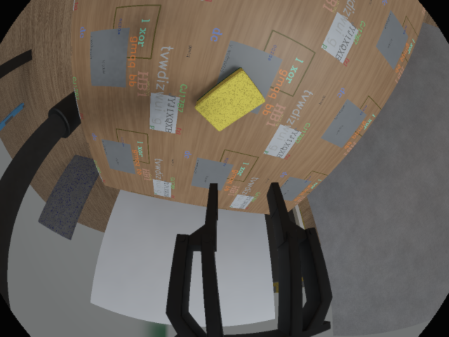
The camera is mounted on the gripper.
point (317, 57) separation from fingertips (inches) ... 9.3
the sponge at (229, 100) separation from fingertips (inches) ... 5.8
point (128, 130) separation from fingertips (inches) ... 11.0
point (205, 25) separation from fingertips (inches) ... 8.5
